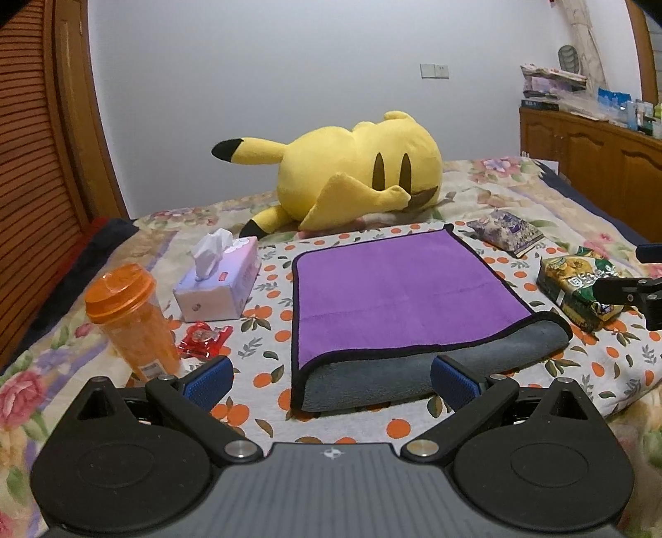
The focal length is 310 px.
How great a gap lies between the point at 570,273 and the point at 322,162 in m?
0.50

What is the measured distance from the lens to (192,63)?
4.028 ft

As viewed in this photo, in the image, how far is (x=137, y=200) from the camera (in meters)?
1.62

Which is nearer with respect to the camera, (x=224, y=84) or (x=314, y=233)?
(x=314, y=233)

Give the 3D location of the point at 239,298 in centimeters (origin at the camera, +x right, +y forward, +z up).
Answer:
(-12.9, 40.8, -1.5)

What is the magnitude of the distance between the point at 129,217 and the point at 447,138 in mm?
2021

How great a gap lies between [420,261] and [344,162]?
289 mm

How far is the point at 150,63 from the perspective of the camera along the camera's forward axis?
1.17 m

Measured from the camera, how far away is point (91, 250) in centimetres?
62.5

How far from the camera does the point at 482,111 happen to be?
4.906 ft

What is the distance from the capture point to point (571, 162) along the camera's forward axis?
1178 millimetres

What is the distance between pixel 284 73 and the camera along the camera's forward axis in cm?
134.3

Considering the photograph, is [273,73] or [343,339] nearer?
[343,339]

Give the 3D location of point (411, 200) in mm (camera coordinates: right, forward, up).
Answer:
(169, 642, 189)

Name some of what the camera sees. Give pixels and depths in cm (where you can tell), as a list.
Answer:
- orange-print cloth [265,290]: 46.3 cm
- orange cup [133,319]: 24.5 cm
- purple towel [397,290]: 41.2 cm
- yellow plush toy [356,174]

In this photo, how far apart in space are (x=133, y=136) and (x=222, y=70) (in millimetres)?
672

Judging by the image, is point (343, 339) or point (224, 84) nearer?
point (343, 339)

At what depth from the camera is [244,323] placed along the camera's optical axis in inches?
15.61
